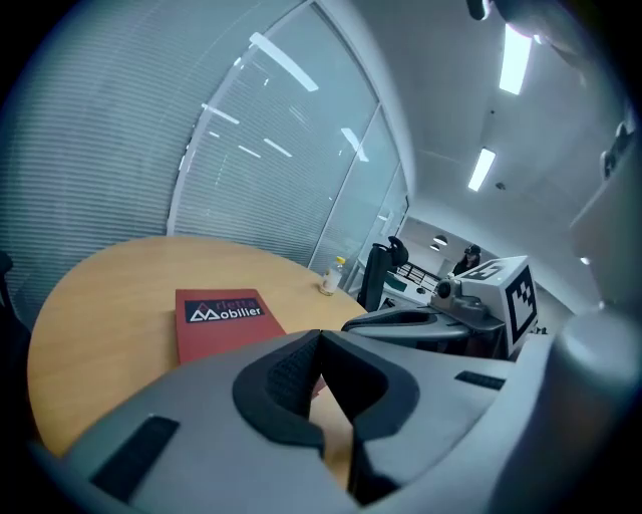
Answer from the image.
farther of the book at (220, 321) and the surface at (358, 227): The surface at (358, 227).
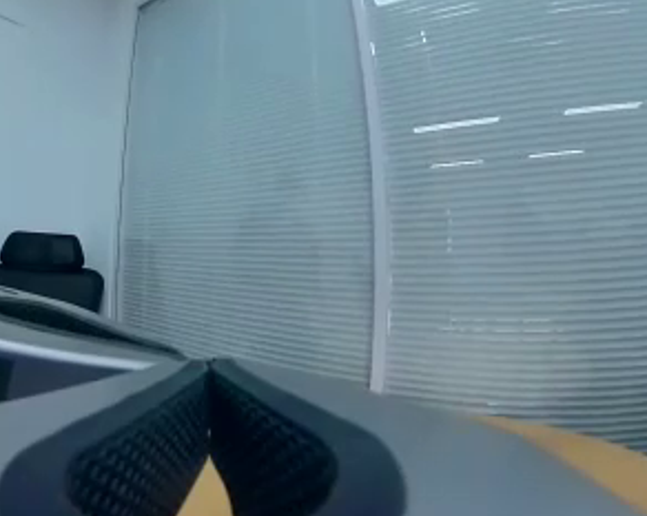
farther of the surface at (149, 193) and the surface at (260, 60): The surface at (149, 193).
